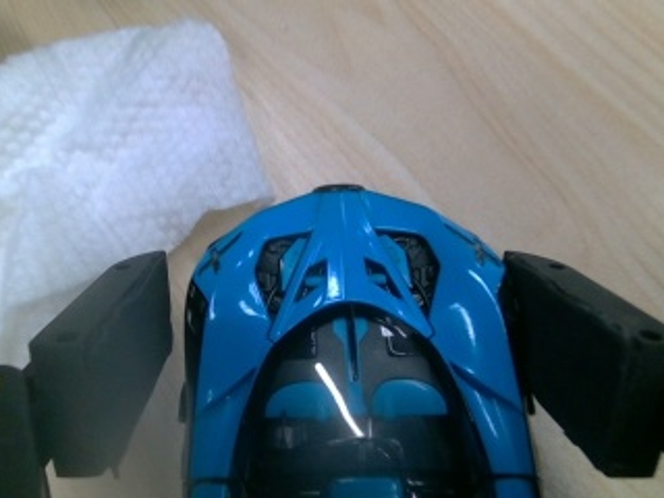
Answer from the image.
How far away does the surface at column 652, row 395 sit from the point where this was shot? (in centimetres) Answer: That's 6.5 cm.
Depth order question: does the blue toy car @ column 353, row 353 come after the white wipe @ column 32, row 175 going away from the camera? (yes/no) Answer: no
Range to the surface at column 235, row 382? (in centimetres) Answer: The surface at column 235, row 382 sits about 8.4 cm away.
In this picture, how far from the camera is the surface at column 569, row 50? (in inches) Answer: Close to 5.5 in.
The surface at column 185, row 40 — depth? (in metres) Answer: I'd estimate 0.121 m.
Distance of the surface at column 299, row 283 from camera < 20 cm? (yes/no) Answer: yes
